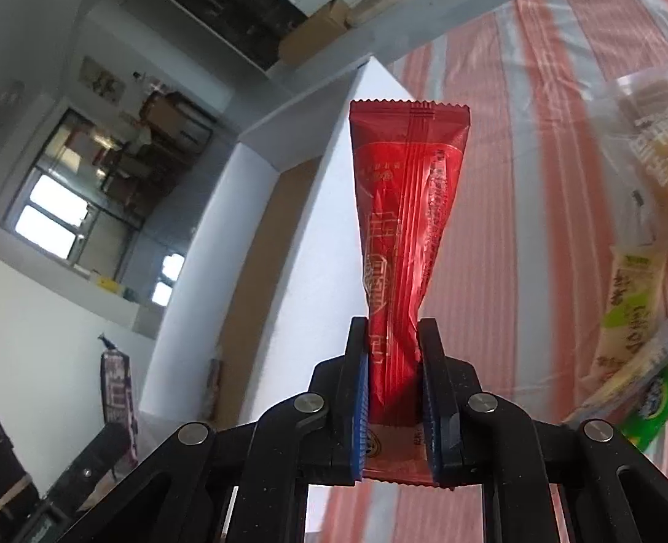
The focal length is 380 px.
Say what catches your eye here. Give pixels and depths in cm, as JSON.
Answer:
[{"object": "striped tablecloth", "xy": [547, 27], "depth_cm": 32.5}]

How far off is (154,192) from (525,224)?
186.56 inches

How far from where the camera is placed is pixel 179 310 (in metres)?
0.549

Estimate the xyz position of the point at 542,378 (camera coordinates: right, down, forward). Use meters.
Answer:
(0.136, 0.076, 0.219)

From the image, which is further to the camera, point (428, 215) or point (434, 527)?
point (434, 527)

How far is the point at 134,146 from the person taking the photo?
155.15 inches

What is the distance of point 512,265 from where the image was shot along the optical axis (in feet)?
0.884

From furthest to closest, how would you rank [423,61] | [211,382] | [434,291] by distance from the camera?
[211,382], [423,61], [434,291]

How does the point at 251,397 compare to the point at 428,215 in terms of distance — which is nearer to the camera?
the point at 428,215

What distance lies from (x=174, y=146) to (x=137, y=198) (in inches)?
40.94

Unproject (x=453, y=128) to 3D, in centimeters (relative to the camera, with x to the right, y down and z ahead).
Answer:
(3.6, -4.4, 10.8)

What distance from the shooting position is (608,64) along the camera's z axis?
0.251 m

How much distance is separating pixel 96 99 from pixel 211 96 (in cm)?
176.2

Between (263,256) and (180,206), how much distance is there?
3.399 metres

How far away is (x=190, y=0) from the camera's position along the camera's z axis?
2.598 metres

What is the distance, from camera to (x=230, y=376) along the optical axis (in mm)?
510

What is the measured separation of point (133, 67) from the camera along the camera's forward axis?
345.8 cm

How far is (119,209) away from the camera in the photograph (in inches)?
171.81
